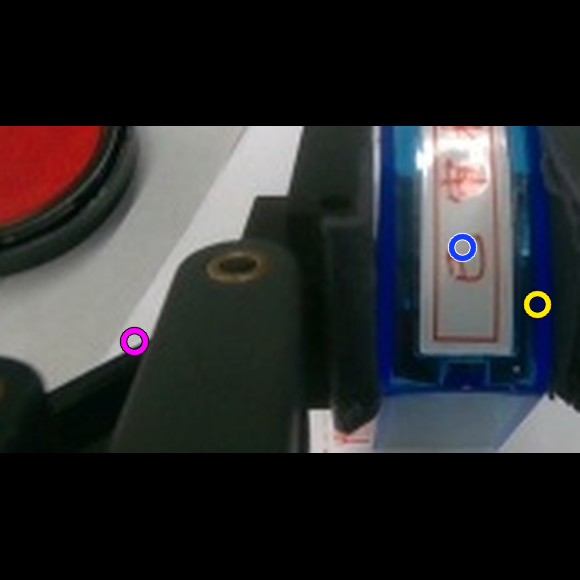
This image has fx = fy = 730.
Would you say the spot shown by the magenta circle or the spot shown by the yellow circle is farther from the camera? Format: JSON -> {"answer": "spot shown by the magenta circle"}
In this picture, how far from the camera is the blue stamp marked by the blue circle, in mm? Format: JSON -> {"answer_mm": 91}
